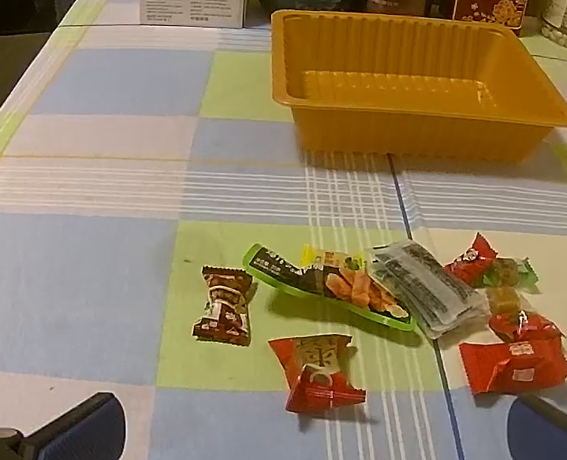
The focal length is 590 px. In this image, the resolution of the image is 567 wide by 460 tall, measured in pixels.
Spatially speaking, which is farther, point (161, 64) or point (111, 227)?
point (161, 64)

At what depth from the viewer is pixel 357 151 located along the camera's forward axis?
1.699 ft

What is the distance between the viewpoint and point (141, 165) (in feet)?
1.61

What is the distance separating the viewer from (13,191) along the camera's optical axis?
17.99 inches

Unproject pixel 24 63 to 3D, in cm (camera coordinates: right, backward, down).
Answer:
(-45.1, -93.0, -29.1)

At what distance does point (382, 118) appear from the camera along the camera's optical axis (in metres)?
0.48

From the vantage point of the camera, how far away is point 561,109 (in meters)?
0.49

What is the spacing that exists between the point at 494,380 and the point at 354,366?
85 millimetres

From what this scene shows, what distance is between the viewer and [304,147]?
522mm

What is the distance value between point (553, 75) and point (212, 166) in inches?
18.36

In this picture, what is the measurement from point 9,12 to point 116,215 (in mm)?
644

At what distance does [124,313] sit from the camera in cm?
37.2

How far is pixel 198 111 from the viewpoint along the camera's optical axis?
556mm

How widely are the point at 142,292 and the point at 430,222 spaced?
0.23m

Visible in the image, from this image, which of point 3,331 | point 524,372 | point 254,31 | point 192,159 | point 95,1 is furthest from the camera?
point 95,1

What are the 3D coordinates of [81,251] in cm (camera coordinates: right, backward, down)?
(-14.6, -41.1, 1.5)

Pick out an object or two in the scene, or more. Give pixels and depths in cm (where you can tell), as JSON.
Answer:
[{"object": "brown-red candy", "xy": [222, 305], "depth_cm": 36.6}, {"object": "red packet", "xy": [513, 364], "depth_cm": 32.3}, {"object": "green tray pack", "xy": [333, 289], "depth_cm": 35.9}, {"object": "empty orange tray", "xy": [416, 85], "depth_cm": 62.2}, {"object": "clear dark-printed pack", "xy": [423, 287]}, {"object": "checked tablecloth", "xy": [97, 246], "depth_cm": 41.6}]

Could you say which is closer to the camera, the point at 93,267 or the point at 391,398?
the point at 391,398
